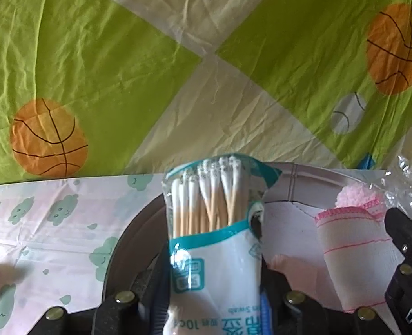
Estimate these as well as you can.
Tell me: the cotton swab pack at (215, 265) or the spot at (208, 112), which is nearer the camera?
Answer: cotton swab pack at (215, 265)
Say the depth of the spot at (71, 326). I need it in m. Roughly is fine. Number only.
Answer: 0.06
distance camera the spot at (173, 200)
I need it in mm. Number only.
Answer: 121
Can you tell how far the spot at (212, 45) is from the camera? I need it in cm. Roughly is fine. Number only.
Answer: 26
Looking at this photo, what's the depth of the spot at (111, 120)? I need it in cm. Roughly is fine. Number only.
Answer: 30
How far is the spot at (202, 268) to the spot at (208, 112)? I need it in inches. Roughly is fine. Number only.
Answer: 10
